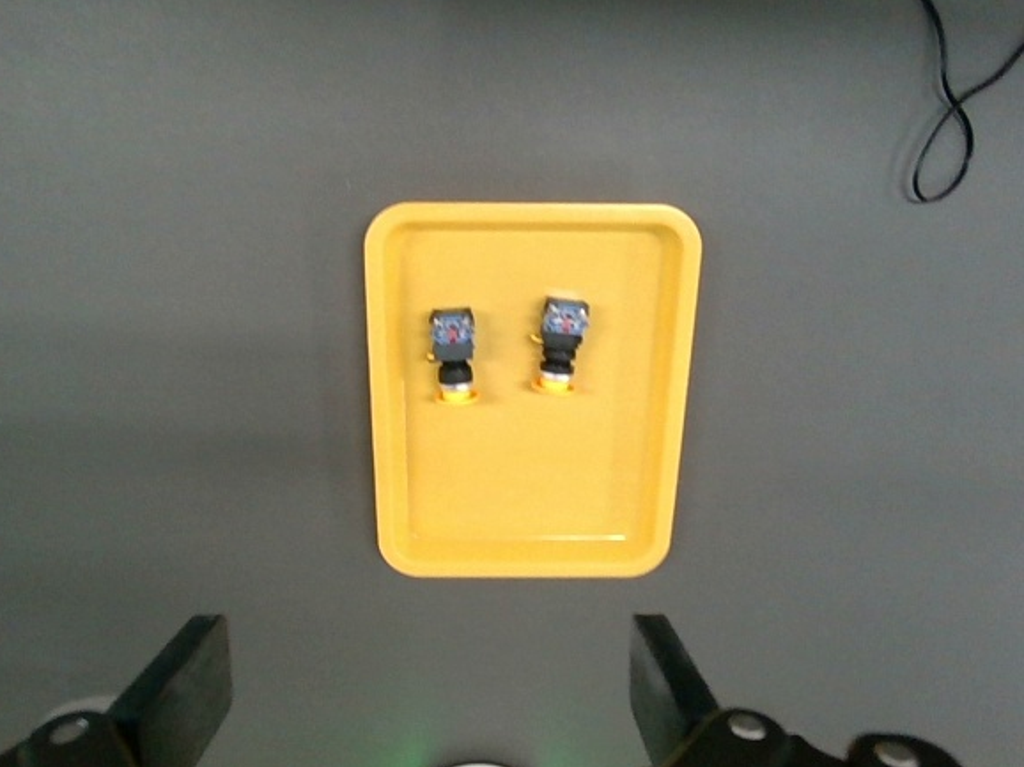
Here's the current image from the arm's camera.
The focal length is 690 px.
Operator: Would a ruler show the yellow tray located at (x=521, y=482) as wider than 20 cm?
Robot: yep
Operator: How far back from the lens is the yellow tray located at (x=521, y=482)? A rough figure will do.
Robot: 0.63 m
